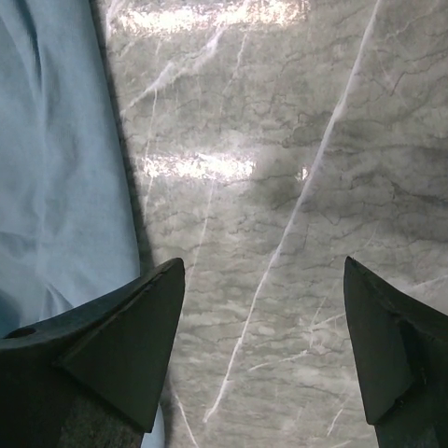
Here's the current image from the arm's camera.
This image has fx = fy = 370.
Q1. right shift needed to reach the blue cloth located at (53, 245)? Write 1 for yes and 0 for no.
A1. 0

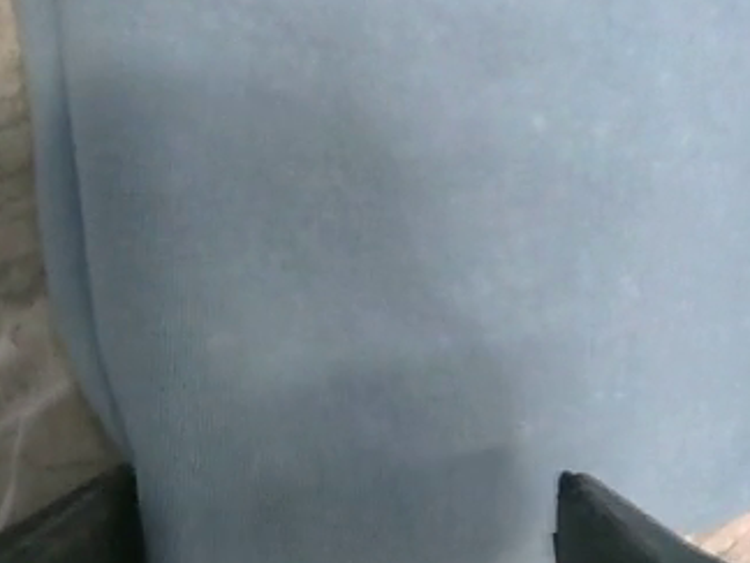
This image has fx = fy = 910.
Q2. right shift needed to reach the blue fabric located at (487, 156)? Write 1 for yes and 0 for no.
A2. 1

